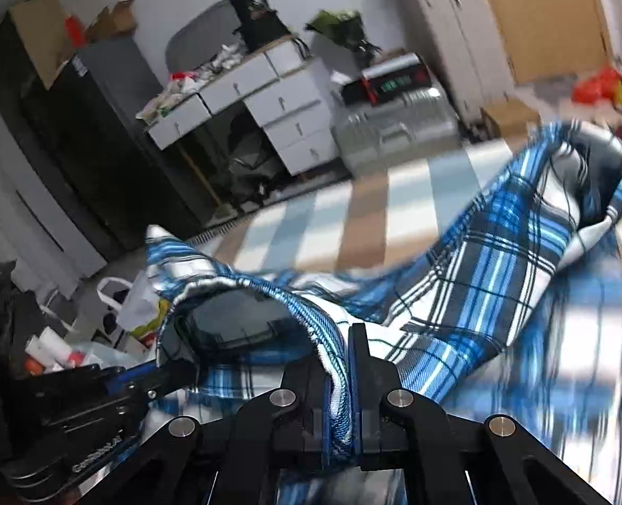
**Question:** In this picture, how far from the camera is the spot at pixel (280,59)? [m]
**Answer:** 1.281 m.

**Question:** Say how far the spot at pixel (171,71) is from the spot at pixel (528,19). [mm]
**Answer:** 2106 mm.

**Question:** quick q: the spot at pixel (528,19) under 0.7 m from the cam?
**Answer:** No.

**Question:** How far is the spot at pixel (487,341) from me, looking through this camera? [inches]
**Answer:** 6.5 in.

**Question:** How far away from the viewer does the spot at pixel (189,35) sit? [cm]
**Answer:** 152.8 cm.

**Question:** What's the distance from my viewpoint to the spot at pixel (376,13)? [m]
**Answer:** 1.376 m.

